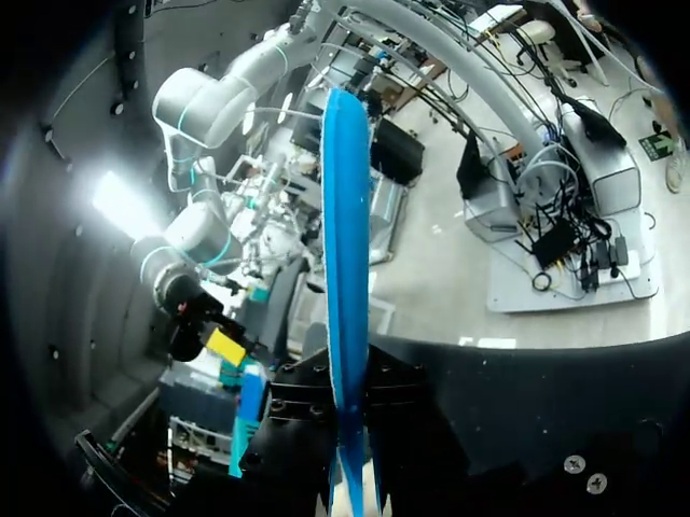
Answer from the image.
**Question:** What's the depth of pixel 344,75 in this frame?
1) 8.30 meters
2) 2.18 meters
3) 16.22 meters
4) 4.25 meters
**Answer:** 4

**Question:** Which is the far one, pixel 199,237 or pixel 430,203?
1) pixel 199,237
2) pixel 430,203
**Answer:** 2

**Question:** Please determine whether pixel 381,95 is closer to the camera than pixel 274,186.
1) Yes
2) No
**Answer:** 2

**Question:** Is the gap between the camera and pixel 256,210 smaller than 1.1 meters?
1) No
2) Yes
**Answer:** 1

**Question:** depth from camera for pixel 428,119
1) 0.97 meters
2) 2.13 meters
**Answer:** 2

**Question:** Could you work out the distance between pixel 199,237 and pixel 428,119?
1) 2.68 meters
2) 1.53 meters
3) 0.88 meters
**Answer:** 1

